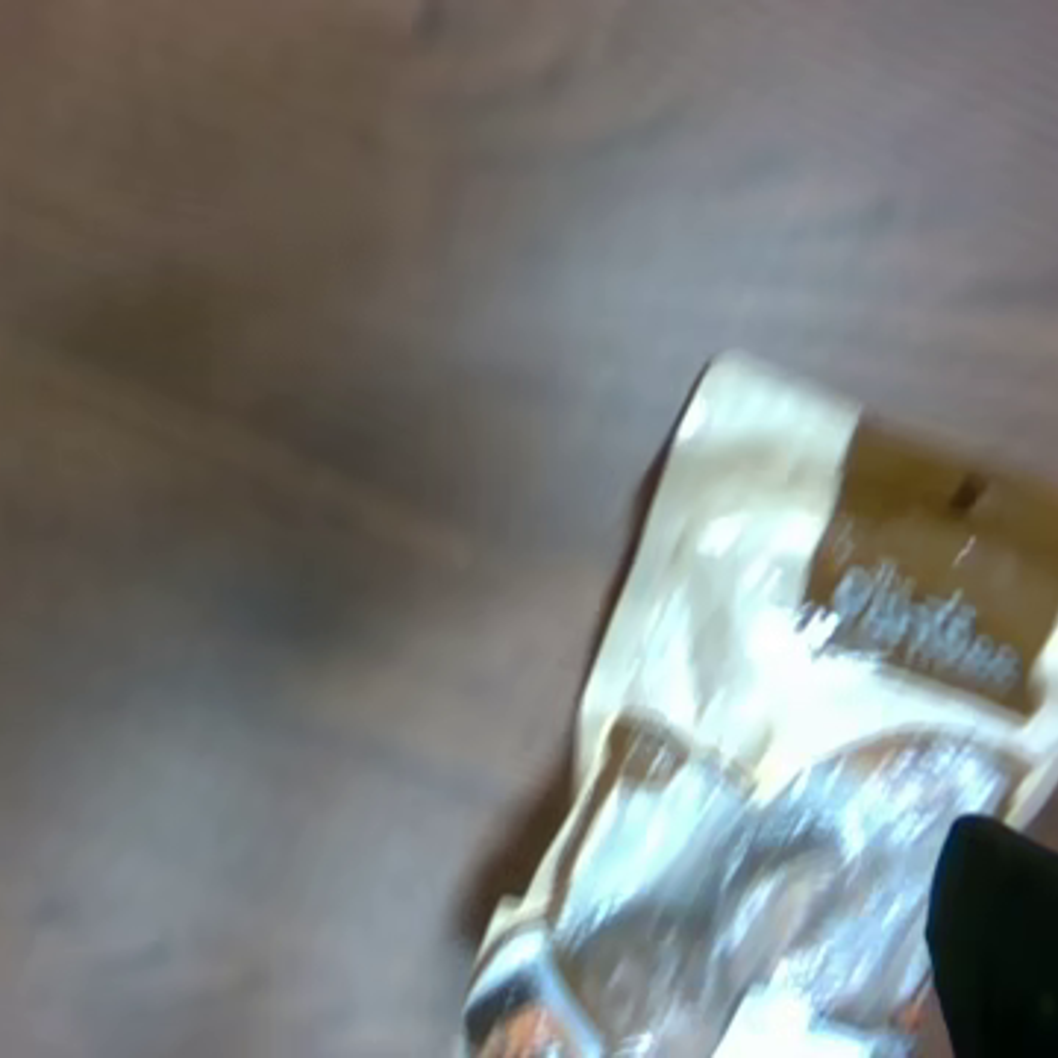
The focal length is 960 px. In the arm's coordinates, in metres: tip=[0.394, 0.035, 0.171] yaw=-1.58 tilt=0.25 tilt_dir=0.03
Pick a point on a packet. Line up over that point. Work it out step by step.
Packet: pixel (903, 621)
Where the gripper would land: (418, 520)
Error right in the picture ≈ 0.128 m
Error up in the picture ≈ -0.021 m
Picture right, in the arm's axes = (cos(yaw), sin(yaw)) = (cos(-1.58), sin(-1.58)) = (-0.009, -1.000)
Picture up, in the arm's axes = (-sin(yaw), cos(yaw)) = (1.000, -0.009)
Move = error right · picture right + error up · picture up = 0.128 · (-0.009, -1.000) + (-0.021) · (1.000, -0.009) = (-0.022, -0.128) m
Goal = tip + move = (0.394, 0.035) + (-0.022, -0.128) = (0.372, -0.093) m
Length of the move = √((-0.022)² + (-0.128)²) = 0.130 m
Lined up to begin with (within 0.02 m)? 0.130 ≥ 0.02, so no
